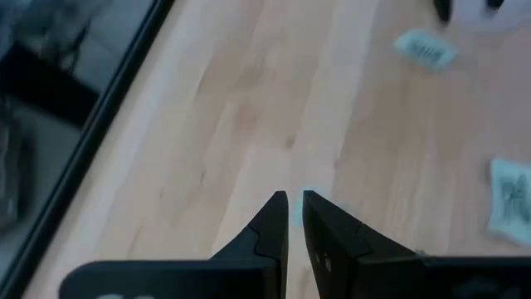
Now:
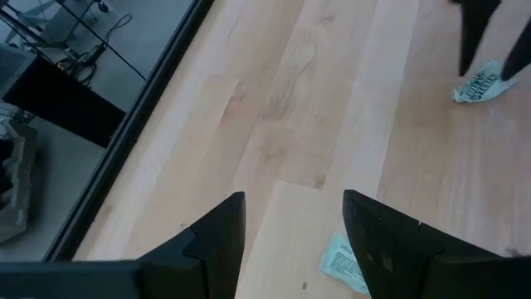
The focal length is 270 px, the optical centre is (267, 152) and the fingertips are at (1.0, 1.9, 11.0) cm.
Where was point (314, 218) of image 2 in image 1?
[284, 175]
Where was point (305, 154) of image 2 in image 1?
[276, 118]
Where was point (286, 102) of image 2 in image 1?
[259, 68]
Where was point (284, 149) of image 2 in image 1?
[257, 115]
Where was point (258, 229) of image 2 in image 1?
[233, 188]
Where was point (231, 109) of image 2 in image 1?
[207, 77]
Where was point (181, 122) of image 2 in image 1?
[158, 95]
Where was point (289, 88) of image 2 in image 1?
[262, 55]
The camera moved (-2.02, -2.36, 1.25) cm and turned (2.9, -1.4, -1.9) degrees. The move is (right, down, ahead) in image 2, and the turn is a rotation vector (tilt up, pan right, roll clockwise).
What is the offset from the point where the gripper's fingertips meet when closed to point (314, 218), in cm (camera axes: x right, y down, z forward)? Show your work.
Match in image 1: (284, 175)
Lens distortion: small
With the camera's turn undone = (284, 175) rotated by (-2.9, 1.4, 1.9) degrees = (290, 190)
Shift in y = 190 - 218 = -28 px
Pixels from centre = 190 - 152 = 38 px
Depth = (focal length * move down - pixels from centre * move ahead) / shift = (270 * (-2.36) - 38 * 1.25) / (-28) = (-637.2 - 47.5) / (-28) = -684.7 / (-28) = 24.5 cm
Right of the camera = (x - centre x) * depth / focal length = (314 - 267) * 24.5 / 270 = 4.3 cm
Down from the camera = (y - centre y) * depth / focal length = (218 - 152) * 24.5 / 270 = 6.0 cm
Offset = (right, down, depth) - fingertips = (4.3, 6.0, 24.5) - (1.0, 1.9, 11.0) = (3.3, 4.1, 13.5) cm
Is that point where the fingertips would close? no
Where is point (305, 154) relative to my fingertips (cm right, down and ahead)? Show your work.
Match in image 1: (276, 118)
Lens distortion: small
With the camera's turn undone = (276, 118) rotated by (-2.9, 1.4, 1.9) degrees = (283, 132)
Shift in x = 283 - 305 = -22 px
Pixels from centre = 283 - 267 = 16 px
Depth = (focal length * move right - pixels from centre * move ahead) / shift = (270 * (-2.02) - 16 * 1.25) / (-22) = (-545.4 - 20) / (-22) = -565.4 / (-22) = 25.7 cm
Right of the camera = (x - centre x) * depth / focal length = (305 - 267) * 25.7 / 270 = 3.6 cm
Down from the camera = (y - centre y) * depth / focal length = (154 - 152) * 25.7 / 270 = 0.2 cm
Offset = (right, down, depth) - fingertips = (3.6, 0.2, 25.7) - (1.0, 1.9, 11.0) = (2.6, -1.7, 14.7) cm
Is that point where the fingertips would close? no
